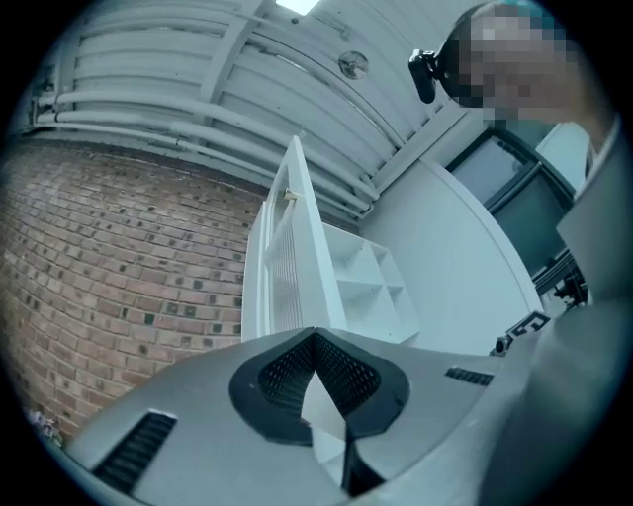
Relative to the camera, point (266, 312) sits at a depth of 34.7 centimetres.
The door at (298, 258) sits 18.8 centimetres from the camera.
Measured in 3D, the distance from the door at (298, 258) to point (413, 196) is 160.3 centimetres.
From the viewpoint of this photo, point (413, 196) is 130.0 centimetres away.
